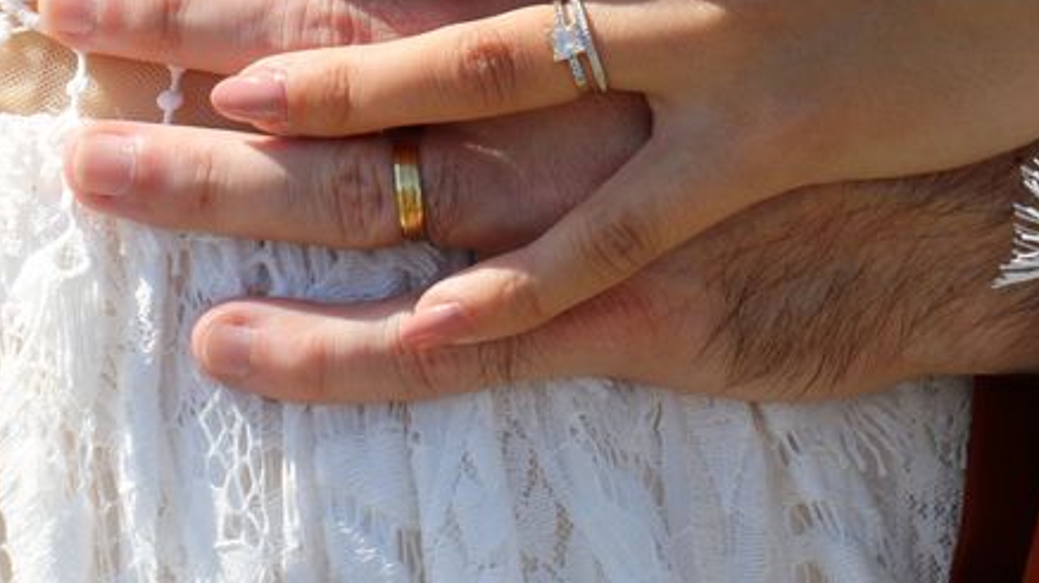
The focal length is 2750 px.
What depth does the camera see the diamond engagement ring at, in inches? 19.7 inches
